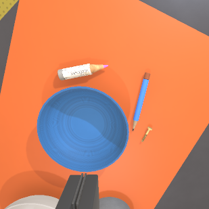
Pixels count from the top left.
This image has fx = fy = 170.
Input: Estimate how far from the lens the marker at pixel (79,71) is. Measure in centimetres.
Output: 30.3 cm
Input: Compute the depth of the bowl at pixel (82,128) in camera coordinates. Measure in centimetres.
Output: 34.0 cm
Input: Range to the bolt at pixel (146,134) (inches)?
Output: 12.9 in
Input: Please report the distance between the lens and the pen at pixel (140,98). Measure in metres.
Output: 0.312 m
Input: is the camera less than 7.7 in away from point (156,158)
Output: no
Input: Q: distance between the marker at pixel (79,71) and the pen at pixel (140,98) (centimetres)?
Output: 11.6 cm
